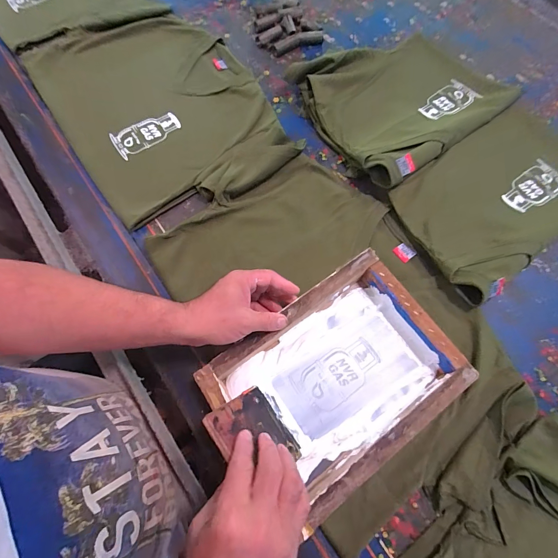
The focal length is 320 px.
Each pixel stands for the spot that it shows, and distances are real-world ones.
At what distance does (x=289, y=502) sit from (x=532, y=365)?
0.403 metres

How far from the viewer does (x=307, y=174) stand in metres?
0.571

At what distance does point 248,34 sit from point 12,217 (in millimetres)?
1381

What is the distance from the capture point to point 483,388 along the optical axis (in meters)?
0.437

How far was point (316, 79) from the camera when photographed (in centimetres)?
60.8

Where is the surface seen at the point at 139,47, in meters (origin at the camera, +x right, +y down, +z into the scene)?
(-0.304, -0.504, 0.702)

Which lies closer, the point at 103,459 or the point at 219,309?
the point at 103,459

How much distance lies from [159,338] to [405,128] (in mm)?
557

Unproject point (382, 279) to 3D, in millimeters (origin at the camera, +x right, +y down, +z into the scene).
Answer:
(149, 0, 466)

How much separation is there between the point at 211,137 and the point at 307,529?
0.687 metres

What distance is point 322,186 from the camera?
56.4cm

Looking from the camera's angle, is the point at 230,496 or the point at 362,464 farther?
the point at 362,464

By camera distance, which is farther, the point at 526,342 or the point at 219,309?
the point at 526,342

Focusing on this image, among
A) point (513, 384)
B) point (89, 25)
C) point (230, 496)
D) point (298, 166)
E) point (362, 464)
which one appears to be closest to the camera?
point (230, 496)

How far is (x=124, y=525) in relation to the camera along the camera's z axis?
0.283 metres

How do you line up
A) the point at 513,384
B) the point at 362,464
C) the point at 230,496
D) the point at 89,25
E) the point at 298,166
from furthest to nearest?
the point at 89,25 > the point at 298,166 > the point at 513,384 > the point at 362,464 > the point at 230,496

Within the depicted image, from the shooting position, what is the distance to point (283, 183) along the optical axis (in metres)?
0.563

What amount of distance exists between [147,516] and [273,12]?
3.052ft

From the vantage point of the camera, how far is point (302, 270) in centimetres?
51.1

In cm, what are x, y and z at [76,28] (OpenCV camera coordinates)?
(-43.6, -53.9, 69.3)

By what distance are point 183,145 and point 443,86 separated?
0.555m

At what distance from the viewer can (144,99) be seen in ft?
2.288

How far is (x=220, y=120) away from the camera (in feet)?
2.161
